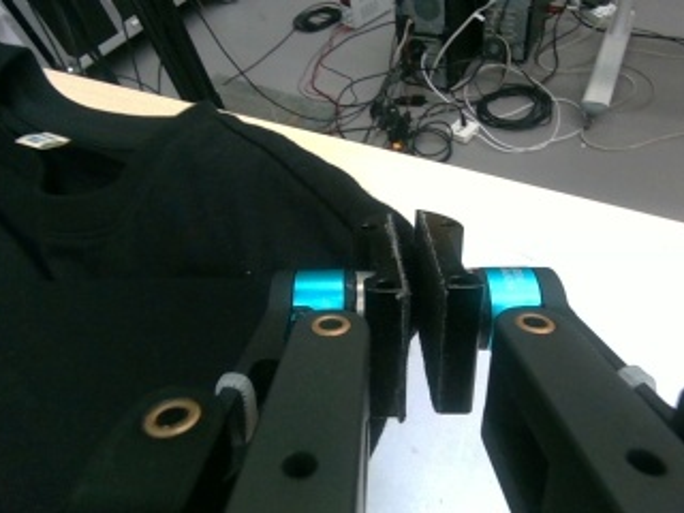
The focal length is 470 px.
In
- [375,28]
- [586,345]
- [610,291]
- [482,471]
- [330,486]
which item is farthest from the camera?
[375,28]

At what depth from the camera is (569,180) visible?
3.840 ft

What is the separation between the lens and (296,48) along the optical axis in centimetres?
185.9

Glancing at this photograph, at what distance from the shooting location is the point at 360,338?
6.9 cm

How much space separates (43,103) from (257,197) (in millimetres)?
123

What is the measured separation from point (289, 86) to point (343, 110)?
0.291 m

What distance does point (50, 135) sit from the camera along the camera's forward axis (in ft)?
0.749

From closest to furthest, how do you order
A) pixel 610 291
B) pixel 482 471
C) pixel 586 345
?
pixel 586 345
pixel 482 471
pixel 610 291

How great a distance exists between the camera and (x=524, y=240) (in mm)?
286

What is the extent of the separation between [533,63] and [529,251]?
143.6 cm

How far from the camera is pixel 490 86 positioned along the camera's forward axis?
143.2 cm

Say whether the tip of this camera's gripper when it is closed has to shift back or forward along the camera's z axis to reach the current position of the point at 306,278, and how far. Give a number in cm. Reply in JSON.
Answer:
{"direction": "back", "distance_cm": 2.1}

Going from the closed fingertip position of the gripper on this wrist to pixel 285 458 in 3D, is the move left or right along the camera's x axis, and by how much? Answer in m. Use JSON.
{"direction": "left", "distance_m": 0.019}

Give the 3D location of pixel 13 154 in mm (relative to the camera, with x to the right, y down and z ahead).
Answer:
(-157, -49, 227)

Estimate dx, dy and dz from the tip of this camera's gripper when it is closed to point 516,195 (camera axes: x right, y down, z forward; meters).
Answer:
(0.107, -0.048, 0.203)

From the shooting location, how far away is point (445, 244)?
0.095 meters

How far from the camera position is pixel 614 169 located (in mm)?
1163

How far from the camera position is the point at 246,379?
0.067m

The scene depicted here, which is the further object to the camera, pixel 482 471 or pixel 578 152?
pixel 578 152

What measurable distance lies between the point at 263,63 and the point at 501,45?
2.976ft

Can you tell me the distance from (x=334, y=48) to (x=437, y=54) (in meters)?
0.542

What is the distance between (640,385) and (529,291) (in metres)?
0.025

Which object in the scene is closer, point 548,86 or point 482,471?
point 482,471

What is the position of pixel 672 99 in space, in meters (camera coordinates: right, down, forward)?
(0.933, -0.444, 1.267)

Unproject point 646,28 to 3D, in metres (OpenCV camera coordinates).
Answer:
(1.001, -0.749, 1.477)

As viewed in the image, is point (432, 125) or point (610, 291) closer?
point (610, 291)

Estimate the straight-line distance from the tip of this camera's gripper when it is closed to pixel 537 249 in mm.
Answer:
199
